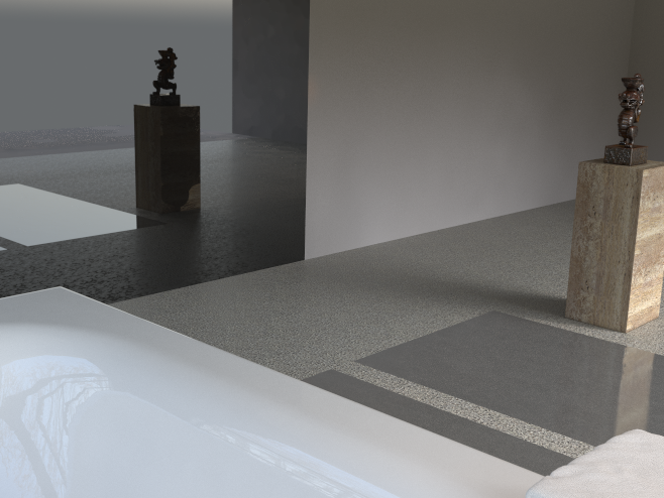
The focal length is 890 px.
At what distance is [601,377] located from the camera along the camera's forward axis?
3259 millimetres

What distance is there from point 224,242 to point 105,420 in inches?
97.7

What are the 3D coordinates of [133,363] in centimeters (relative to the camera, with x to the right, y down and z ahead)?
(-43, 25, 195)

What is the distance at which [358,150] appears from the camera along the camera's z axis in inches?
197

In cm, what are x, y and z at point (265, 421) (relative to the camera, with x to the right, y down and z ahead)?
(-12, 32, 167)

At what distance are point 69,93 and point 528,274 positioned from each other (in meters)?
2.45

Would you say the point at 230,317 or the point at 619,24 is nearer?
the point at 230,317

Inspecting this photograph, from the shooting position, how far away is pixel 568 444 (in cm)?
271

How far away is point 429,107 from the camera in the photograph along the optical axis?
17.7 feet

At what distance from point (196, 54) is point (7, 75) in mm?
907

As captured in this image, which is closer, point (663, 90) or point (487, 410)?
point (487, 410)

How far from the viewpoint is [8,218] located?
3.56m

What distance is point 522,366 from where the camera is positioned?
11.0 feet

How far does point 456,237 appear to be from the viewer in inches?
216

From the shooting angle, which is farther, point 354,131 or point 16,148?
point 354,131

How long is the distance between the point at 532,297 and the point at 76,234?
2101 mm

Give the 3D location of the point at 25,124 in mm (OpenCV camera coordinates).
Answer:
(-1202, -490, 3540)

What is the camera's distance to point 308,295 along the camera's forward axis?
4.18 m

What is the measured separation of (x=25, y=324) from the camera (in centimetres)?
213

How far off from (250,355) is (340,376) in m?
0.39

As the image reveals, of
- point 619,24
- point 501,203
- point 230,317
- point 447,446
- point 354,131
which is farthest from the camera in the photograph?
point 619,24

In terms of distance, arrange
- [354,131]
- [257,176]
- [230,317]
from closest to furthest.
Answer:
[230,317] < [257,176] < [354,131]

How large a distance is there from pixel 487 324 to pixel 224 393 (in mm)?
2245
